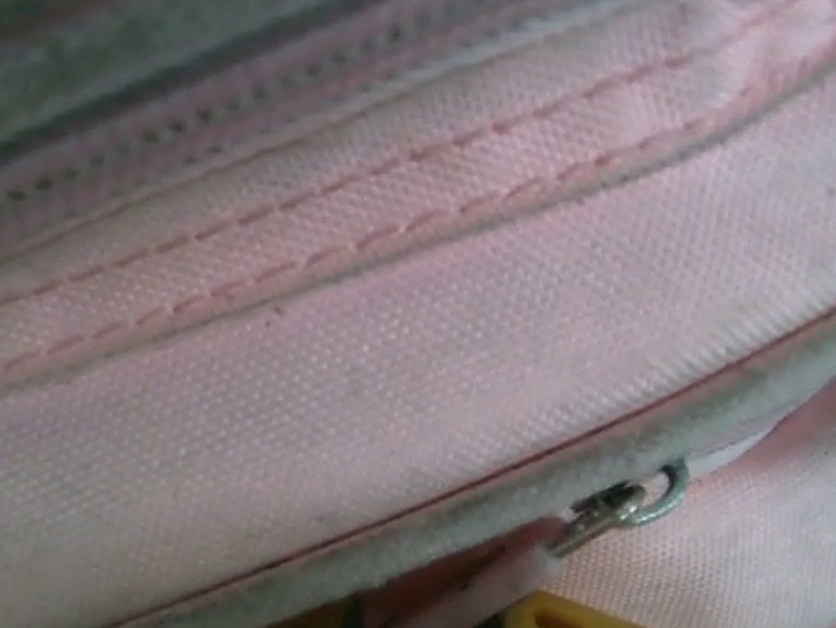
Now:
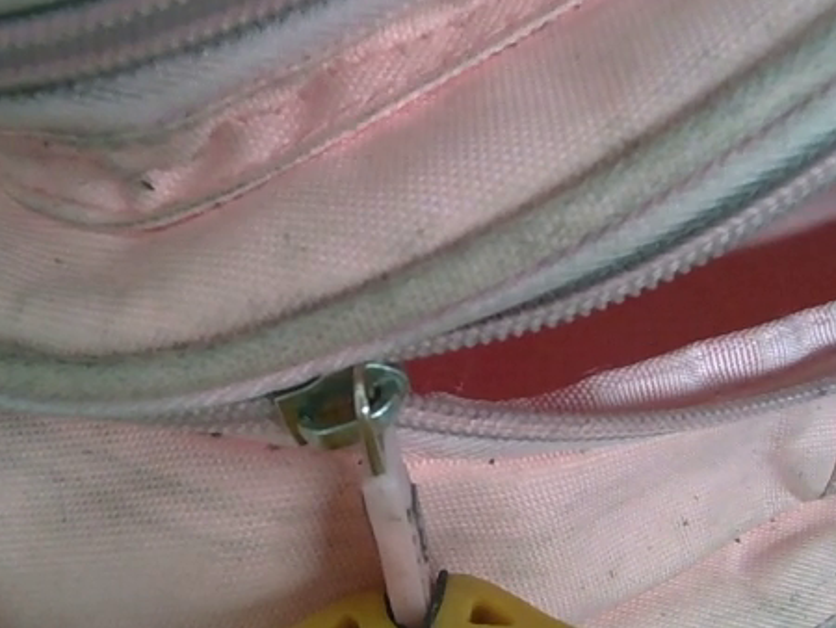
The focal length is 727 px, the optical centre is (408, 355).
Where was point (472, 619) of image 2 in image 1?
on the gripper
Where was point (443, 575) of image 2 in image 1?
on the gripper
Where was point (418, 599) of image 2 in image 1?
on the gripper
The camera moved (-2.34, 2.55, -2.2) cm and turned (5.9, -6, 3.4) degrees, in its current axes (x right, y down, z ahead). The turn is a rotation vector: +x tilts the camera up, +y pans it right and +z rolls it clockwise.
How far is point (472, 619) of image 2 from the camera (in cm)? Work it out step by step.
In image 1: it moves with the camera, so can't triangulate
Depth ≈ 8.1 cm
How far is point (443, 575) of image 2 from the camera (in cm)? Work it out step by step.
In image 1: it moves with the camera, so can't triangulate
Depth ≈ 8.9 cm
